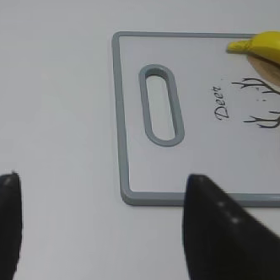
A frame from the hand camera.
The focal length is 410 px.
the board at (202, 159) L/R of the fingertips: right
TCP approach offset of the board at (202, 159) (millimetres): 254
